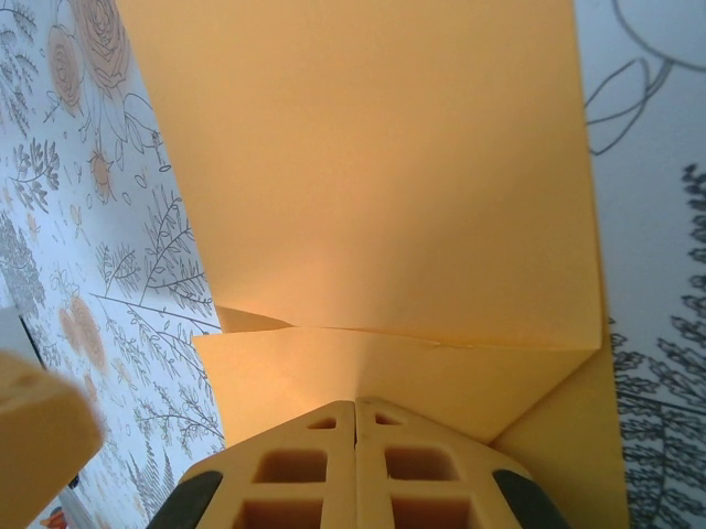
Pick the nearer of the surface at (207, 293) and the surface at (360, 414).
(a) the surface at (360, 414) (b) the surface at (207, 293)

a

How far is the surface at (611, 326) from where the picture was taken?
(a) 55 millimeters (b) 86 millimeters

a

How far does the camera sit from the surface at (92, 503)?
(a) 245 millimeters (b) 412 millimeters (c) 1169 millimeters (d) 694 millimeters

b

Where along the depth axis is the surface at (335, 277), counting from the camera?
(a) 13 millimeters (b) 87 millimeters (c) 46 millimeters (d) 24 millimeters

b

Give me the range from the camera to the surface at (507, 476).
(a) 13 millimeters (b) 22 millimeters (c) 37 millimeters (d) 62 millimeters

d

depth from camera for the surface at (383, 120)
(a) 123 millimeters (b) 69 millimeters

b

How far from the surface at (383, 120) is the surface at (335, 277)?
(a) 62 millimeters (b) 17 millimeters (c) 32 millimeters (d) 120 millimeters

c

